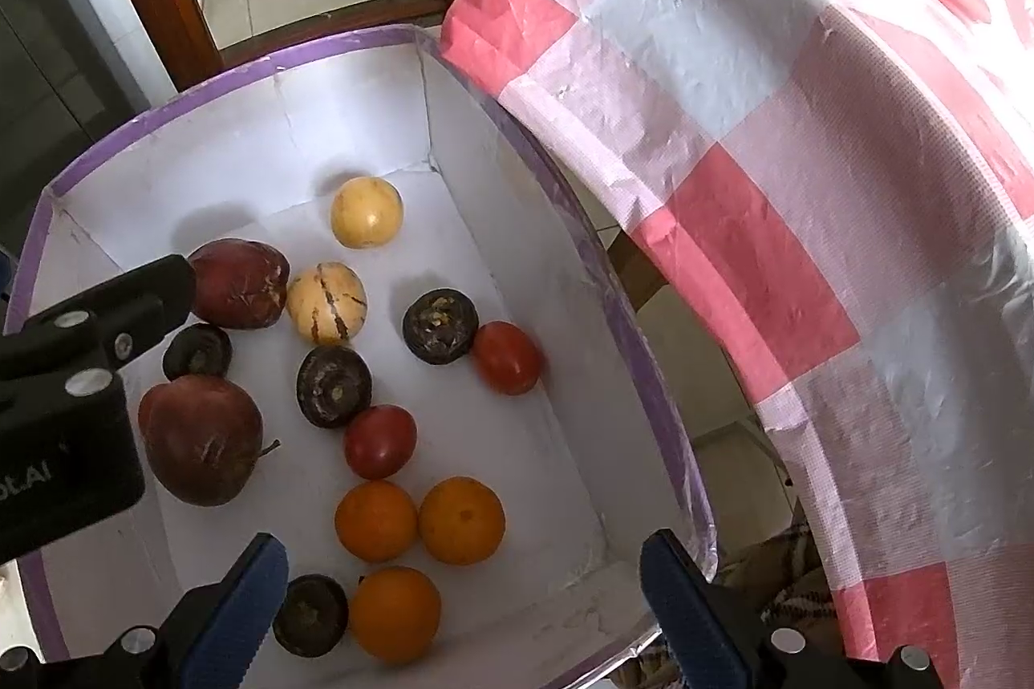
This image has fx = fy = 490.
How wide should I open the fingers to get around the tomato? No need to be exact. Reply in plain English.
Best guess: 4 cm.

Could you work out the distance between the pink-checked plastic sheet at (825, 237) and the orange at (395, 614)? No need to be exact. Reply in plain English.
About 21 cm.

